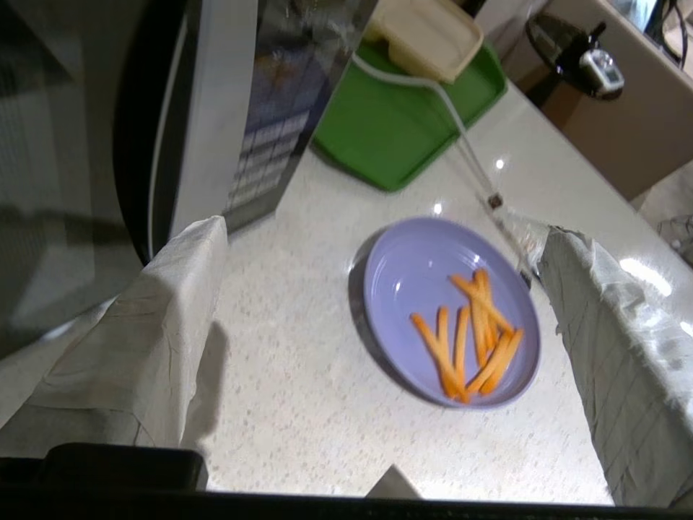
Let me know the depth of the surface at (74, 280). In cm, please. roughly 27.5 cm
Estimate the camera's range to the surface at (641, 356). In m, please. roughly 0.084 m
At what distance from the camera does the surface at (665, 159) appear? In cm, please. roughly 160.7 cm
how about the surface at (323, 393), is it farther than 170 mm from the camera yep
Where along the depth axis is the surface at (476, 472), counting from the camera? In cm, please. roughly 39.4 cm
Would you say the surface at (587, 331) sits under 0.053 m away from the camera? nope
